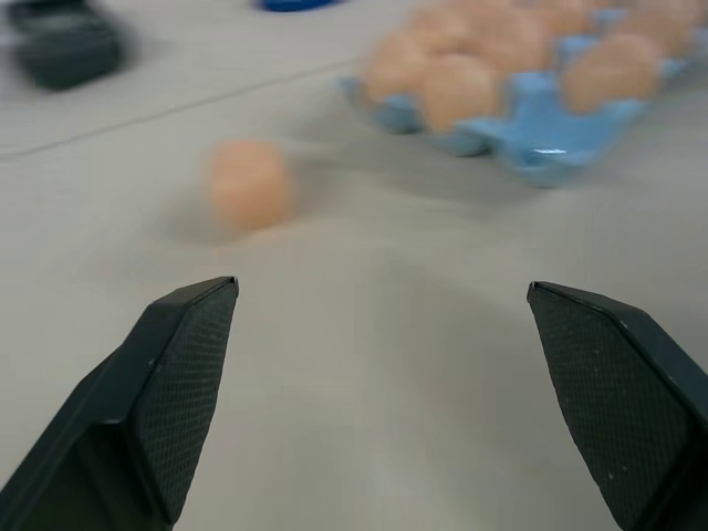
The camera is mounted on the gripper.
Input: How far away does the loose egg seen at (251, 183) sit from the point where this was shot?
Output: 0.188 m.
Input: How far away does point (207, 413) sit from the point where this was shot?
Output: 0.081 m.
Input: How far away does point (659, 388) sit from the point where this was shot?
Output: 0.061 m.
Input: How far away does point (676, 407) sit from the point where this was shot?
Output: 0.058 m.
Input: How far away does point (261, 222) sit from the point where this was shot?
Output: 0.201 m.
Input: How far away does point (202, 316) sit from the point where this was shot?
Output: 0.079 m.
